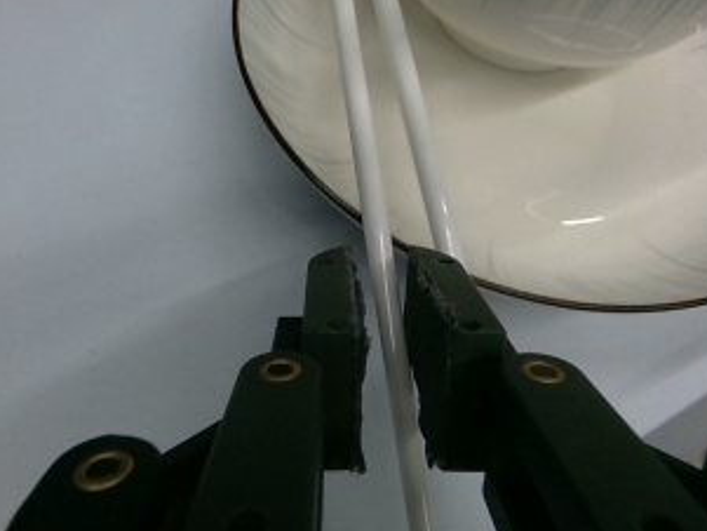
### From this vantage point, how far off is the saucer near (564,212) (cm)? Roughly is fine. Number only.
15

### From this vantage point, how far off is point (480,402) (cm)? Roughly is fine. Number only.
8

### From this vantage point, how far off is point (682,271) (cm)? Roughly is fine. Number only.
13

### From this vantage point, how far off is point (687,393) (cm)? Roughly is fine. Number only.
14

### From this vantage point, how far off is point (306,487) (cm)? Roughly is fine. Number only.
5

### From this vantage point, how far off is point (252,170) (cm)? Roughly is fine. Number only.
16

